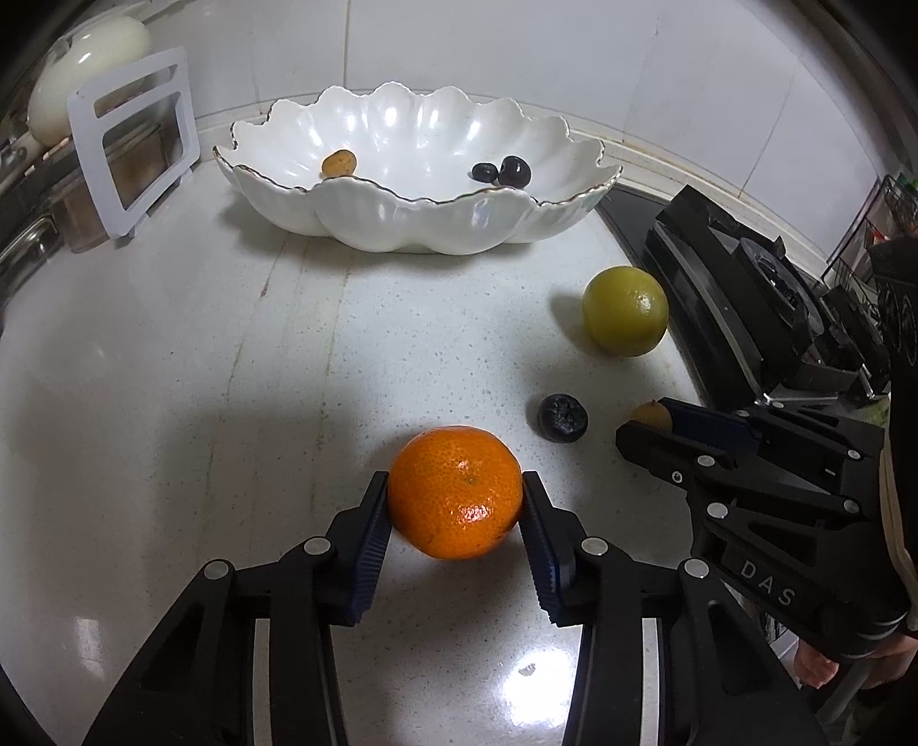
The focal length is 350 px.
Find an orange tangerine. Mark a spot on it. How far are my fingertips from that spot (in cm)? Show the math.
Where the fingertips would meet: pixel (454, 481), depth ≈ 13.1 cm
Orange tangerine: pixel (456, 491), depth ≈ 9.6 cm
Forward = object depth - fingertip depth = 9.6 - 13.1 = -3.5 cm
Right of the fingertips ≈ 0.1 cm
Down from the fingertips ≈ -0.6 cm
Distance = √(forward² + right² + down²) = √((-3.5)² + 0.1² + (-0.6)²) = 3.6 cm
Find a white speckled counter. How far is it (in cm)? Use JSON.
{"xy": [201, 373], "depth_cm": 14.2}
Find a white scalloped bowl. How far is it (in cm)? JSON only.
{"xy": [436, 221], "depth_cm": 14.3}
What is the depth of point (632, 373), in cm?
17.8
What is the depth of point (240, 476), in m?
0.121
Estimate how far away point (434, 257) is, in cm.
20.5
